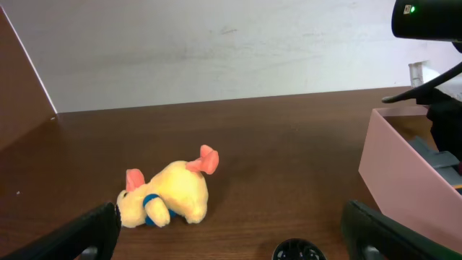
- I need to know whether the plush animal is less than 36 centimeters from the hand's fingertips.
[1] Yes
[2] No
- [1] Yes
